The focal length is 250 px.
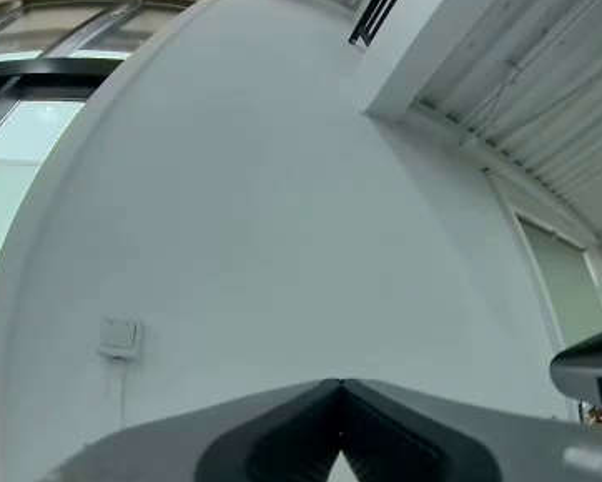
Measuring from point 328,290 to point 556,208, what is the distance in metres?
2.86

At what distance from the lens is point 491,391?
65.5 centimetres

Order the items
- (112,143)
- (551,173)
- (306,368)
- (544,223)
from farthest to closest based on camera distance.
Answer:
(544,223) → (551,173) → (112,143) → (306,368)

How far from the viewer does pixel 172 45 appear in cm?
103.8

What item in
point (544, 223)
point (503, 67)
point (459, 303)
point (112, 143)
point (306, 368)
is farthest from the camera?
point (544, 223)

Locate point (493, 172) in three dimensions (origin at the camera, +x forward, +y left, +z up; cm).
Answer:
(154.6, -144.5, 54.7)

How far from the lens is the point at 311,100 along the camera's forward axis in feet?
3.71

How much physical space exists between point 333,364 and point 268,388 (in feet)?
0.55

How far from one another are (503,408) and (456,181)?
1.16 m

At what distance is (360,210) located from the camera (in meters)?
0.86

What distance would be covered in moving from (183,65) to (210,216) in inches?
33.27

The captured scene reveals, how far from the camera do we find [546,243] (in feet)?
6.13

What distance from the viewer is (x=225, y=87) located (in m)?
0.97

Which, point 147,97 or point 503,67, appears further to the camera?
point 503,67

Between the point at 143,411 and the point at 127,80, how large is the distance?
1.11 meters

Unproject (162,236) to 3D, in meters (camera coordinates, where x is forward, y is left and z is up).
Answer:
(0.601, 0.352, 0.012)

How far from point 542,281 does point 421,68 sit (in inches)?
54.91

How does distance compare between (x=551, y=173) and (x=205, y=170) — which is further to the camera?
(x=551, y=173)

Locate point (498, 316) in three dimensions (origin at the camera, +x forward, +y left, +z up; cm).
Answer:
(84.8, -83.8, -32.4)

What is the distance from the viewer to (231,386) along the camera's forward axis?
0.49 meters

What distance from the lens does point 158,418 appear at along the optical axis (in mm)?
413

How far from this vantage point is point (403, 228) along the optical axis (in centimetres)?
89.0

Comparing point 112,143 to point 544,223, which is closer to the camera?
point 112,143
